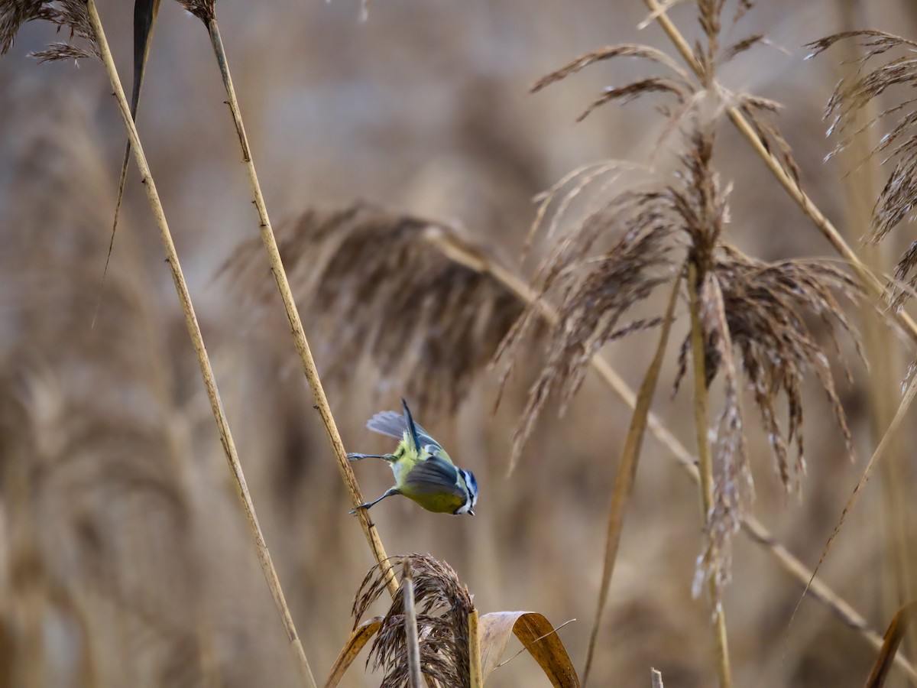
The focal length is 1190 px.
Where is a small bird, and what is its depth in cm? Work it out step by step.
Position in the image: (421, 467)
Endpoints: (370, 418), (473, 514)
Span in pixels = √((473 − 370)² + (514 − 418)²) = 141 px
Actual span ≈ 10.4 cm
Distance = focal length × actual span / span in pixels = 1190 × 10.4 / 141 = 87.8 cm
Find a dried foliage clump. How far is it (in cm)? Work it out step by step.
Position in the image: (726, 320)
Endpoints: (587, 217), (851, 449)
Span in pixels = √((851 − 587)² + (449 − 217)²) = 351 px
Actual span ≈ 31.5 cm
Distance = focal length × actual span / span in pixels = 1190 × 31.5 / 351 = 106.8 cm
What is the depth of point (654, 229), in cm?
107.4
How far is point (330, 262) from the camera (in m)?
1.588
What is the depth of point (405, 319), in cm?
159.4
